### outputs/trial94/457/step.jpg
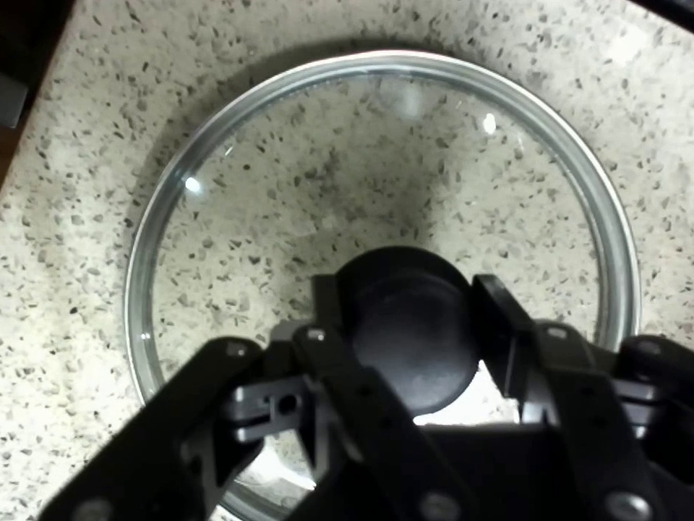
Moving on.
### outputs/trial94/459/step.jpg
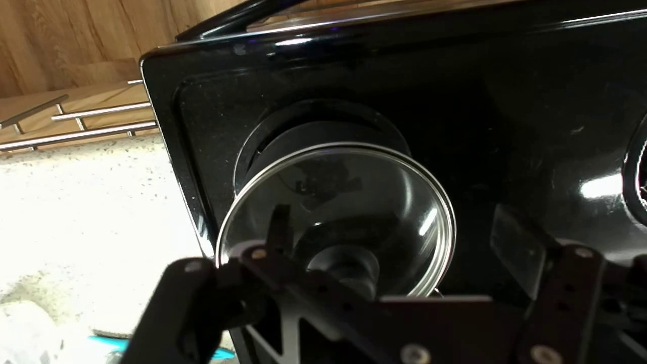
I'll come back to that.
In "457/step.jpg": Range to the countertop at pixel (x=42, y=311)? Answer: 194mm
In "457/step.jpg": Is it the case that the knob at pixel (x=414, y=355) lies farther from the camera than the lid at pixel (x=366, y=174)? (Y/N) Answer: N
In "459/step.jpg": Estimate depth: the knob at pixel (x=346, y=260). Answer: 267mm
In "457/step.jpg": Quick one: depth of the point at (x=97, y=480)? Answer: 80mm
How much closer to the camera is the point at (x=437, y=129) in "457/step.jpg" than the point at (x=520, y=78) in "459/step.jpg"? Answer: 151mm
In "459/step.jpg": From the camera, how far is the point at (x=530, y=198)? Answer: 419mm
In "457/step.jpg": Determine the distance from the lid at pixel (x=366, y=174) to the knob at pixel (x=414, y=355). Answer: 77mm
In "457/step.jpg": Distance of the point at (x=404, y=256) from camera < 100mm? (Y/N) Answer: N
